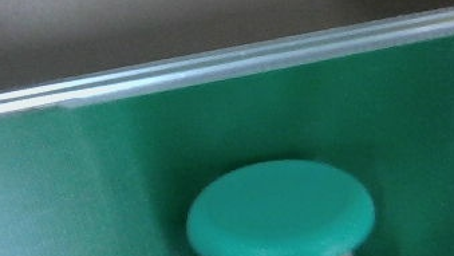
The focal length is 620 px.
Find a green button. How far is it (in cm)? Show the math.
Pixel: (275, 217)
Opposite edges: (188, 219), (374, 219)
Size in pixels = 374 - 188 = 186 px
True size ≈ 4.0 cm
Distance = focal length · true size / size in pixels = 620 · 4.0 / 186 = 13.3 cm
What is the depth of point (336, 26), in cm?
20.8
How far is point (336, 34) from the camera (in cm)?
15.1
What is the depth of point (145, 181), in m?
0.148
